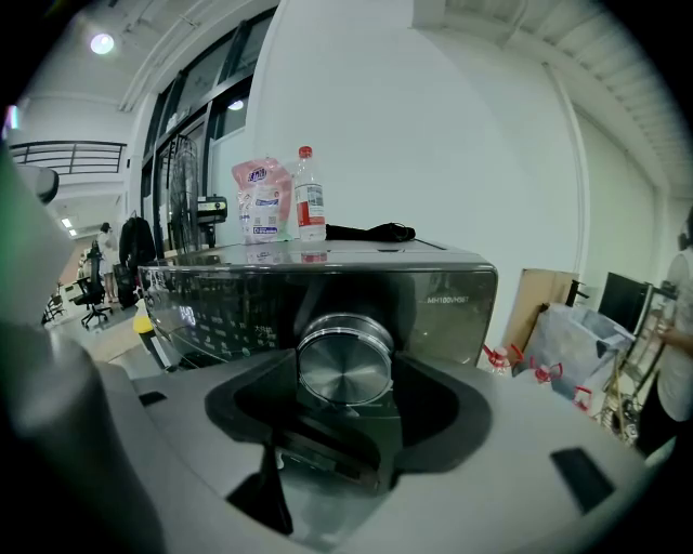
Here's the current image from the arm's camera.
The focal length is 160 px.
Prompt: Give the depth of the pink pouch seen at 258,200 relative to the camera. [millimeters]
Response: I'd estimate 400 millimeters.

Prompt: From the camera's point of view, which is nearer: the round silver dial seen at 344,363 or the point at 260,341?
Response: Should be the round silver dial seen at 344,363.

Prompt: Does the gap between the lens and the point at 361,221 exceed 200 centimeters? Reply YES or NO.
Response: NO

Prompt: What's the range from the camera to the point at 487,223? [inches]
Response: Around 26.1 inches.

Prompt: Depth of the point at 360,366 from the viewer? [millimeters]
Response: 84 millimeters, roughly.

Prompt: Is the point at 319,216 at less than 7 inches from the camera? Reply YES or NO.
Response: NO

